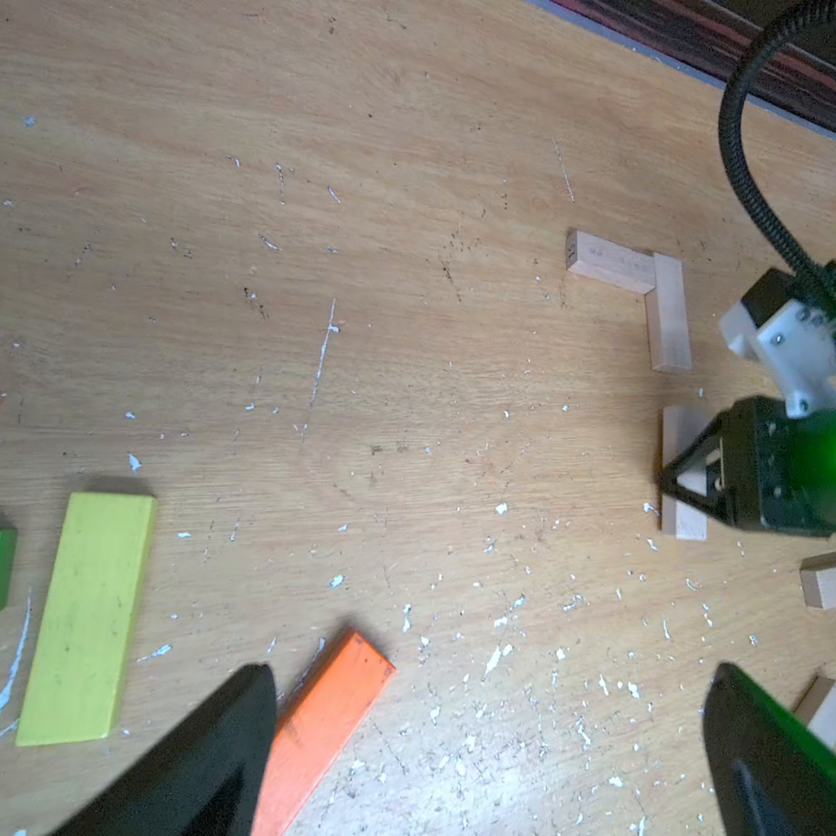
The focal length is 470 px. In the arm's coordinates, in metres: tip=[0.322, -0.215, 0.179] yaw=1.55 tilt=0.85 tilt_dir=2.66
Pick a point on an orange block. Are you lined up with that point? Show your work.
Orange block: pixel (331, 709)
Going straight down, the gripper lands at: (331, 609)
Offset right in the image ≈ 0.001 m
Offset up in the image ≈ -0.041 m
Image right, in the arm's axes = (cos(yaw), sin(yaw)) = (cos(1.55), sin(1.55)) = (0.021, 1.000)
Image up, in the arm's axes = (-sin(yaw), cos(yaw)) = (-1.000, 0.021)
Move = offset right × image right + offset up × image up = 0.001 × (0.021, 1.000) + (-0.041) × (-1.000, 0.021) = (0.041, 0.000) m
Target = tip + move = (0.322, -0.215) + (0.041, 0.000) = (0.363, -0.215) m
Length of the move = √(0.041² + 0.000²) = 0.041 m
Lined up (within 0.02 m)? 0.041 ≥ 0.02, so no
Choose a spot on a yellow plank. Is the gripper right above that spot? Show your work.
Yellow plank: pixel (70, 706)
Going straight down, the gripper lands at: (331, 609)
Offset right in the image ≈ -0.098 m
Offset up in the image ≈ -0.028 m
Image right, in the arm's axes = (cos(yaw), sin(yaw)) = (cos(1.55), sin(1.55)) = (0.021, 1.000)
Image up, in the arm's axes = (-sin(yaw), cos(yaw)) = (-1.000, 0.021)
Move = offset right × image right + offset up × image up = -0.098 × (0.021, 1.000) + (-0.028) × (-1.000, 0.021) = (0.026, -0.099) m
Target = tip + move = (0.322, -0.215) + (0.026, -0.099) = (0.348, -0.314) m
Length of the move = √(0.026² + (-0.099)²) = 0.102 m
Lined up (within 0.02 m)? 0.102 ≥ 0.02, so no
